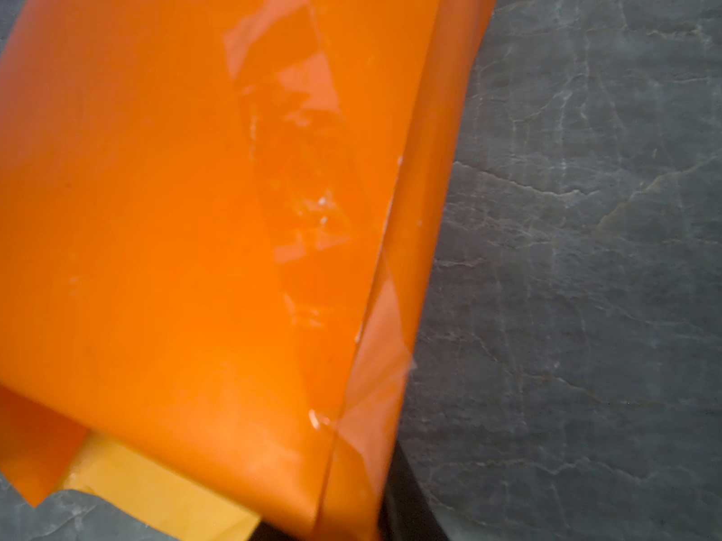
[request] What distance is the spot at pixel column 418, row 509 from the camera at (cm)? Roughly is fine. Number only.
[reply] 6
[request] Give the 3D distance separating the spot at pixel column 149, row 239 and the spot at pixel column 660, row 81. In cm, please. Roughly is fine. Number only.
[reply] 20
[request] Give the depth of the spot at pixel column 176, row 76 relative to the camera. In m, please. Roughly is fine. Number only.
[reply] 0.06
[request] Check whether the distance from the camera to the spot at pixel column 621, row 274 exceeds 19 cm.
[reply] No.
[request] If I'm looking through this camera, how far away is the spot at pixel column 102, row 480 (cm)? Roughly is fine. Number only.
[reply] 13
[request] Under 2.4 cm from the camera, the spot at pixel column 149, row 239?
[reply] No.
